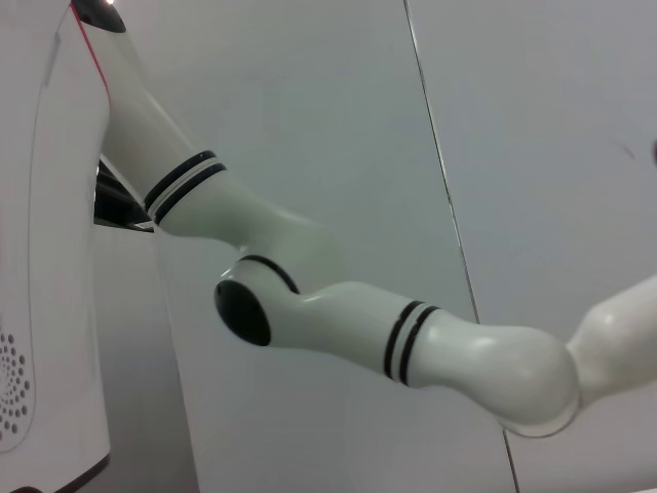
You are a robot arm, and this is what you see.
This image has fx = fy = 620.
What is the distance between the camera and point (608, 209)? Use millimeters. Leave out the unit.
795
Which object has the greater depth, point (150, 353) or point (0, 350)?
point (150, 353)
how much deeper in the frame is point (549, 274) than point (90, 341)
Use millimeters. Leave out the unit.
489
